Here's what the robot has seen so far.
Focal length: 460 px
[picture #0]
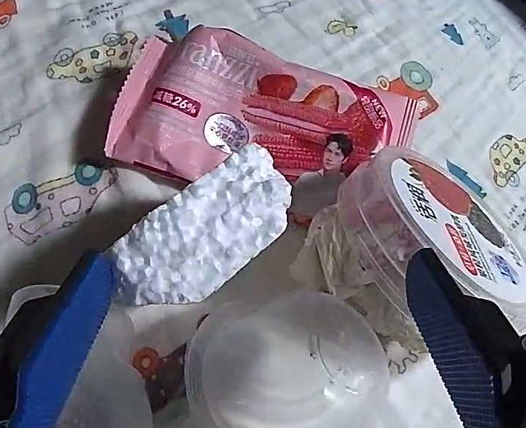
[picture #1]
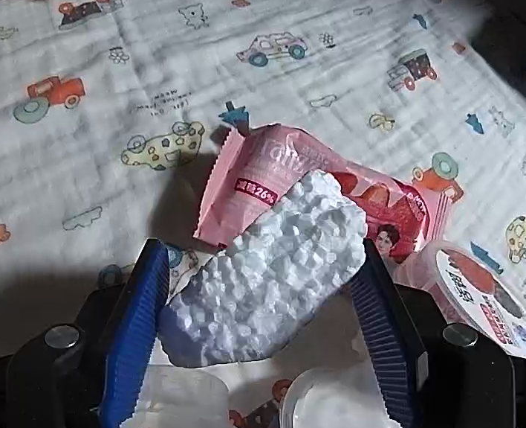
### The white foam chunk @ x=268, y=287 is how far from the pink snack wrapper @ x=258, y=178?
0.119 m

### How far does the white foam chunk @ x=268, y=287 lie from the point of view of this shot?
0.108 m

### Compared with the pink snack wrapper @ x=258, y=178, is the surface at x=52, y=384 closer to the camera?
yes

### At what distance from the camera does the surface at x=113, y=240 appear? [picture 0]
0.177 m

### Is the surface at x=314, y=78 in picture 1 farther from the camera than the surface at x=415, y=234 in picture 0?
yes

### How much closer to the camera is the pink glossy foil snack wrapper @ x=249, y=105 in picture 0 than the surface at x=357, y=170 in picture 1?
0.039 m

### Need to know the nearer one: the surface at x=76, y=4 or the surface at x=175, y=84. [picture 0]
the surface at x=175, y=84

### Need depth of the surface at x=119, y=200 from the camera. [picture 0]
0.184 m

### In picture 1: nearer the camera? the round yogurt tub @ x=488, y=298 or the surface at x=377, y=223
the round yogurt tub @ x=488, y=298

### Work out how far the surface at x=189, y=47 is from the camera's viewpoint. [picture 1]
0.283 m

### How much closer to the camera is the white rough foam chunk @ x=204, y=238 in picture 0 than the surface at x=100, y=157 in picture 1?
0.095 m

